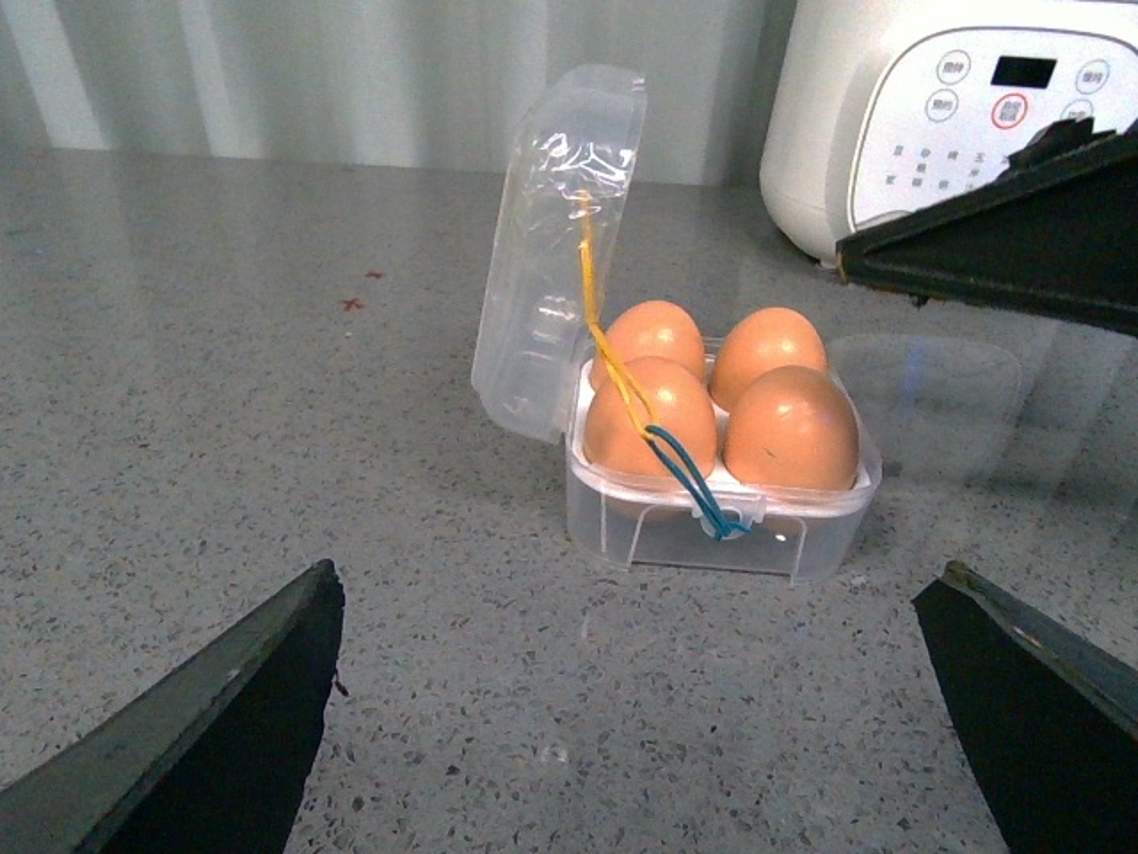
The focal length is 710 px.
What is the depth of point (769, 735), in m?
0.183
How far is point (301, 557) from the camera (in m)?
0.229
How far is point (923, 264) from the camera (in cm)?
16.5
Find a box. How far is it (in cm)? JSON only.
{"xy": [575, 152], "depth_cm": 17.0}
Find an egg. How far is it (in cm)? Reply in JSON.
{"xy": [772, 337], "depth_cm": 25.5}
